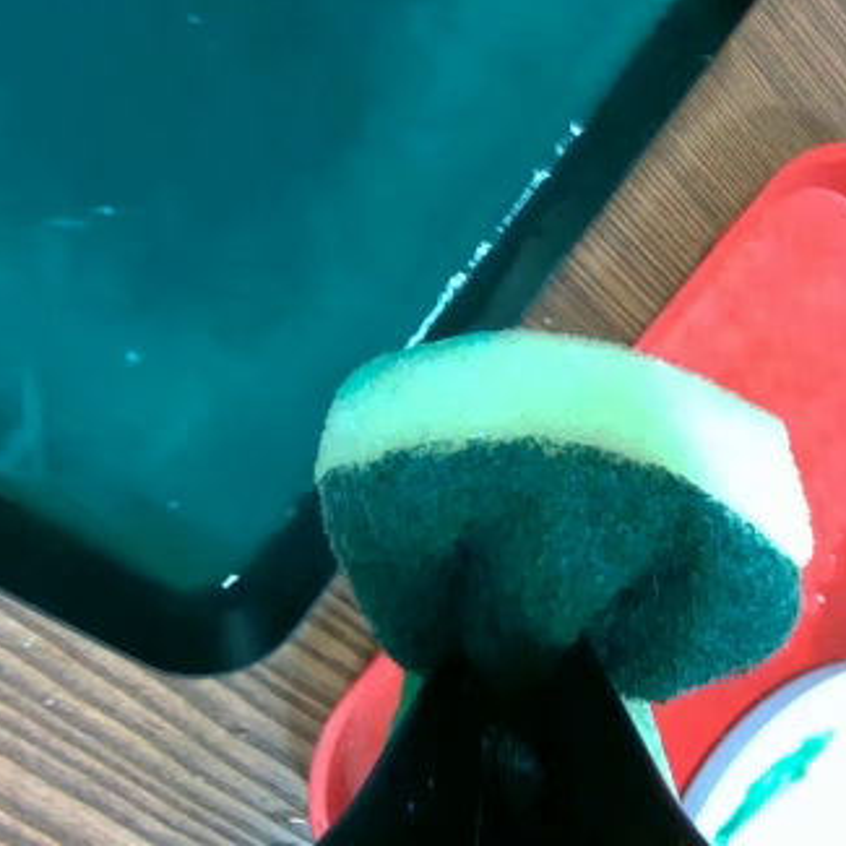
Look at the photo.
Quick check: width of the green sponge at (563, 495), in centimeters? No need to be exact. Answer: approx. 3cm
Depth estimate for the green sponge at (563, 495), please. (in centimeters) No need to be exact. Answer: approx. 8cm
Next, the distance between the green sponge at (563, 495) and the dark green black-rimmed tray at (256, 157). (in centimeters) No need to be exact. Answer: approx. 18cm
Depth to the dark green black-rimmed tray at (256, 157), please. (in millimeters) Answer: approx. 223mm
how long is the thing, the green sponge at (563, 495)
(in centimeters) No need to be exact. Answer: approx. 5cm
